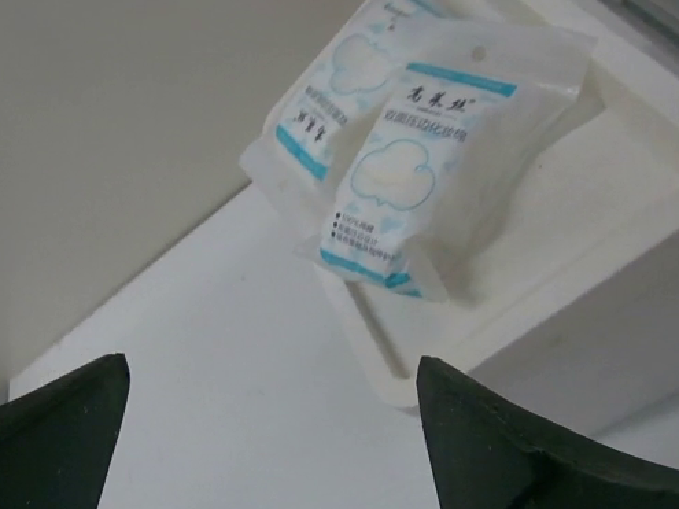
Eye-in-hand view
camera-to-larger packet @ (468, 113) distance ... 269 mm
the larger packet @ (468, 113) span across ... 79 mm
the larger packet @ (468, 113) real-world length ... 158 mm
